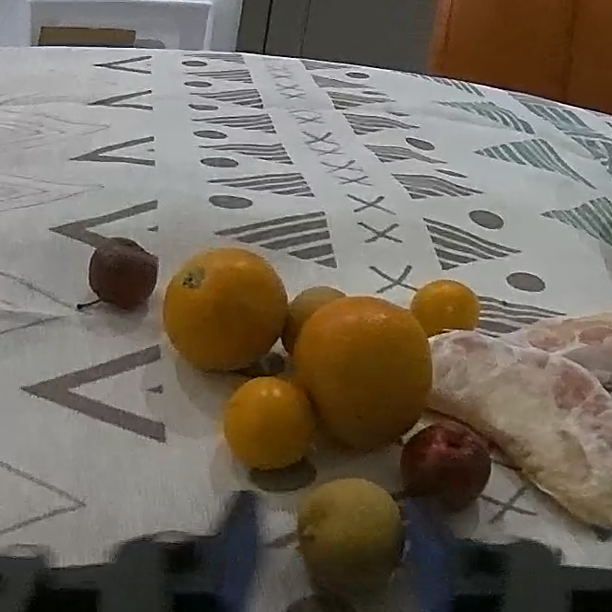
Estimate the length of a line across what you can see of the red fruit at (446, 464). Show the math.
Actual size: about 2.5 cm
Opposite edges: (402, 449), (488, 479)
Size in the image = sqrt((488 - 402)^2 + (479 - 449)^2) = 91 px
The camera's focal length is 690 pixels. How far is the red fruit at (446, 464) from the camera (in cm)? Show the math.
Distance = focal length * actual size / size in the image = 690 * 2.5 / 91 = 19.0 cm
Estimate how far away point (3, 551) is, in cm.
14.4
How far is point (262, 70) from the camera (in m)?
0.467
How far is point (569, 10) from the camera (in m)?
0.780
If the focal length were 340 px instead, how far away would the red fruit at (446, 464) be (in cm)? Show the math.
Distance = focal length * actual size / size in the image = 340 * 2.5 / 91 = 9.3 cm
